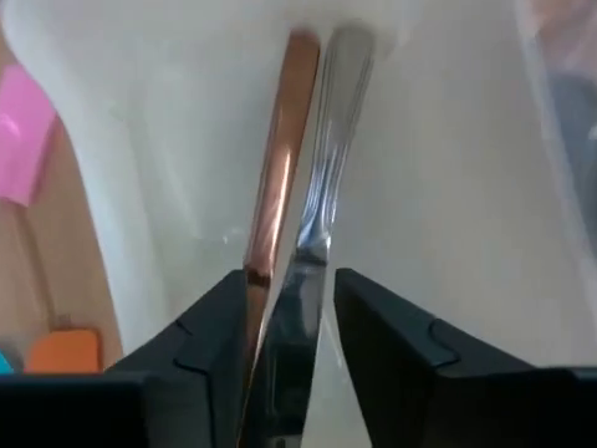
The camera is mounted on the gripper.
Q: In this photo, does the spot at pixel (x=428, y=417) lie less than 3 centimetres from the point the shot was taken from?
A: Yes B: No
A: B
Q: From where this photo was taken, how far away is the spot at pixel (x=398, y=273)?
A: 11.8 centimetres B: 7.4 centimetres C: 30.1 centimetres D: 18.8 centimetres
A: D
Q: Please compute the straight-line distance between the metal handle located at (x=327, y=137) and the dish located at (x=151, y=149).
A: 13.5 centimetres B: 8.1 centimetres
A: B
Q: Which is closer: the metal handle located at (x=327, y=137), the spot at pixel (x=535, y=203)?
A: the metal handle located at (x=327, y=137) B: the spot at pixel (x=535, y=203)
A: A
Q: Q: distance between the spot at pixel (x=398, y=273) and the spot at pixel (x=289, y=24)?
A: 12.0 centimetres B: 7.7 centimetres
A: A
Q: I want to know how far the dish located at (x=151, y=149) is from the camera.
A: 31.9 centimetres B: 18.0 centimetres C: 56.5 centimetres
A: B
Q: Distance of the spot at pixel (x=362, y=103) from the lens?
A: 17.7 centimetres B: 10.1 centimetres C: 5.8 centimetres D: 3.3 centimetres
A: A
Q: How far is the spot at pixel (x=428, y=417) located from the spot at pixel (x=535, y=203)?
A: 30.5 centimetres B: 16.3 centimetres
A: B
